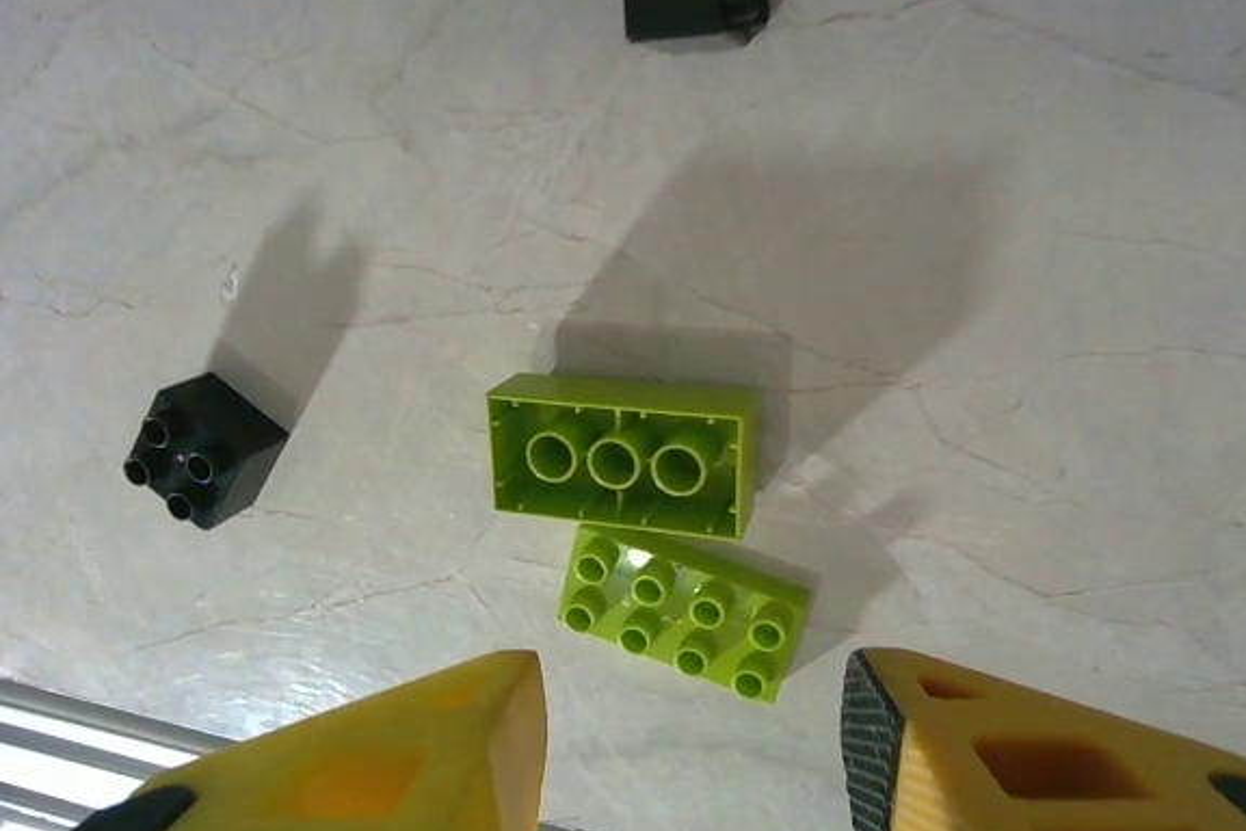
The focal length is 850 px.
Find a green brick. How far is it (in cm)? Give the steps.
Pixel: (641, 457)
Endpoints: (492, 447), (756, 465)
Span in the image = √((756 - 492)² + (465 - 447)²) = 265 px
Actual span ≈ 6.5 cm
Depth = focal length · actual span / span in the image = 850 · 6.5 / 265 = 20.8 cm
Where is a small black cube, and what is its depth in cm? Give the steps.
Pixel: (204, 449)
Endpoints: (150, 410), (256, 495)
Span in the image = √((256 - 150)² + (495 - 410)²) = 136 px
Actual span ≈ 3.8 cm
Depth = focal length · actual span / span in the image = 850 · 3.8 / 136 = 23.8 cm
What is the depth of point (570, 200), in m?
0.21
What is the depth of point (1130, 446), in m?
0.19
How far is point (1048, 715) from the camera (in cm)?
7.3
